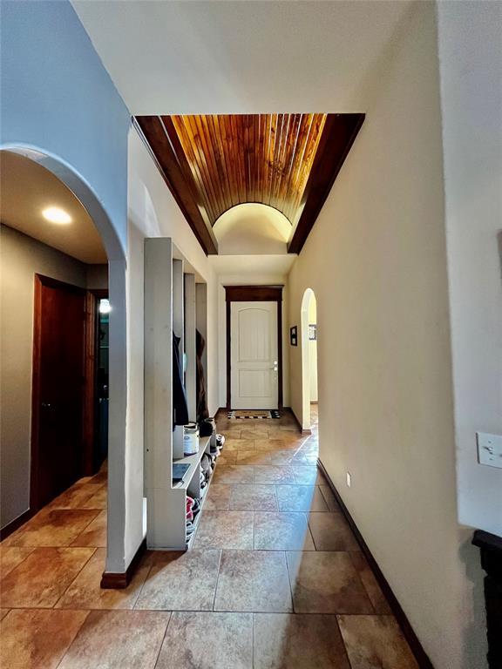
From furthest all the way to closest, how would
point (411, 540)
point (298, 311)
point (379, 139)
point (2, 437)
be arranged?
point (298, 311) → point (2, 437) → point (379, 139) → point (411, 540)

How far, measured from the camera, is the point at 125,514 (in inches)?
60.9

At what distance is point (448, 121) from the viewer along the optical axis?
1021 millimetres

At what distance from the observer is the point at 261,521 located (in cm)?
212

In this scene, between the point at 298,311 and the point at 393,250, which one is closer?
the point at 393,250

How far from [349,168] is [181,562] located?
9.51 feet

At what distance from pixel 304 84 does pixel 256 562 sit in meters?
2.82

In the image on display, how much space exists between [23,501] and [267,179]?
4.04 metres

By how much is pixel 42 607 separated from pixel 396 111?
10.2 ft

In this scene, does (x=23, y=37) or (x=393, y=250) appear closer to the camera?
(x=23, y=37)

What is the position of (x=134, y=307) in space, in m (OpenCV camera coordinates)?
(-0.73, -0.17, 1.70)

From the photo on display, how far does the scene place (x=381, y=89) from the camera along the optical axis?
1460 mm

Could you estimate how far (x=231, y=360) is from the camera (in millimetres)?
5820

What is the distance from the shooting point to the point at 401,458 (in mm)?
1344

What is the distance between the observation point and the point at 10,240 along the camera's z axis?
211 centimetres

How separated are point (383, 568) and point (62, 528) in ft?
7.47

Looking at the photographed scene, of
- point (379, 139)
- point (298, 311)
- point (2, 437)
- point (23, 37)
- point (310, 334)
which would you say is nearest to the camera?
point (23, 37)

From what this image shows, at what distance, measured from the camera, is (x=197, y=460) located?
2.30m

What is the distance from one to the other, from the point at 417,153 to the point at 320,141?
3.64 ft

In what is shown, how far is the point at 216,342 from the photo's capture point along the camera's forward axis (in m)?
5.38

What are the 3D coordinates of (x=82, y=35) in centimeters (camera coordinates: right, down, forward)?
(-74, -132, 120)

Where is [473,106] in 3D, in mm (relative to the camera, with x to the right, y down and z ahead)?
(820, -839, 1005)

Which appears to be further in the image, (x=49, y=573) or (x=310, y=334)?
(x=310, y=334)
